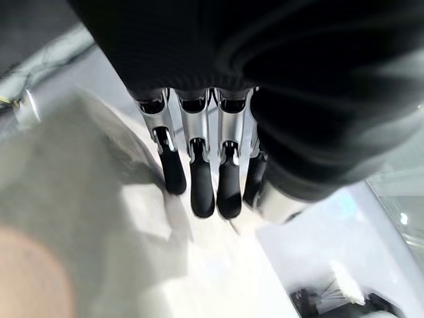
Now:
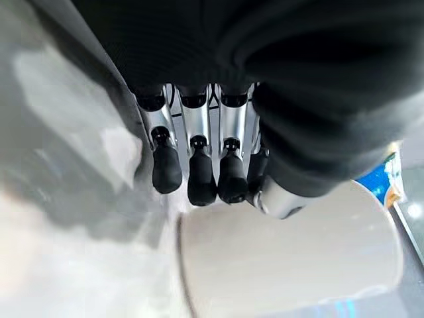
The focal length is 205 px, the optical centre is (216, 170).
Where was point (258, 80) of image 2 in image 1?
on the gripper
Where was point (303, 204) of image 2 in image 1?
on the gripper
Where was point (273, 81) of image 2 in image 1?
on the gripper
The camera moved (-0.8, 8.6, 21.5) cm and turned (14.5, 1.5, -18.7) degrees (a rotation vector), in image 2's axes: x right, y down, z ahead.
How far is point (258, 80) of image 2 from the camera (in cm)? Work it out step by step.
In image 1: it moves with the camera, so can't triangulate
Depth by eye ≈ 5.8 cm
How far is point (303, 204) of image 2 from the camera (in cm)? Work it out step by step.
In image 1: it moves with the camera, so can't triangulate
Depth by eye ≈ 9.3 cm
